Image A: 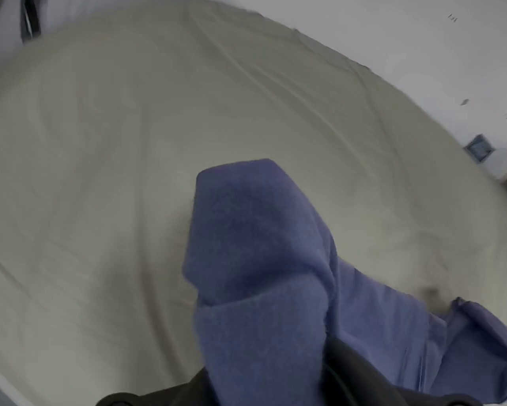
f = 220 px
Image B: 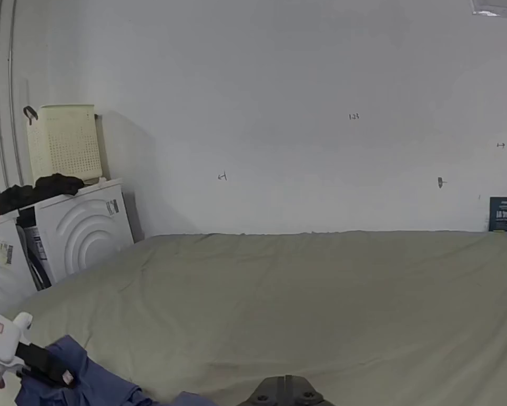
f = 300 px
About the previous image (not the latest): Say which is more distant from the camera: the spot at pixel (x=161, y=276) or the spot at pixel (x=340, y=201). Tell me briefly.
The spot at pixel (x=340, y=201), by depth.
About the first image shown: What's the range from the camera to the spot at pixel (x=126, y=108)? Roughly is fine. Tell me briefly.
I'd say 8 inches.
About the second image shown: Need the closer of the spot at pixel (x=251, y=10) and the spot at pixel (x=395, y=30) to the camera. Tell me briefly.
The spot at pixel (x=395, y=30) is nearer the lens.
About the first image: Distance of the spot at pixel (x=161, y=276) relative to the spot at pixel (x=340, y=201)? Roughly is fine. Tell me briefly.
I get 7 inches.
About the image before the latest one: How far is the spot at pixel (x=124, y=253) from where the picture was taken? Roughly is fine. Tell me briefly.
About 6 inches.
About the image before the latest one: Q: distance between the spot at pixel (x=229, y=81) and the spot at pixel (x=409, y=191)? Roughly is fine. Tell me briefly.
Around 11 inches, point to point.
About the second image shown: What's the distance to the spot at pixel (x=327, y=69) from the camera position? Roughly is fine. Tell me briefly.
Looks like 46 inches.
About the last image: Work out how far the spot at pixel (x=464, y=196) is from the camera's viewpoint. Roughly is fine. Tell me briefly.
Around 41 inches.
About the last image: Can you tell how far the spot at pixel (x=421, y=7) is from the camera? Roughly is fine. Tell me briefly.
Depth: 38 inches.
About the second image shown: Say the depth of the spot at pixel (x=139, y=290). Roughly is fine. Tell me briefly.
Roughly 34 inches.
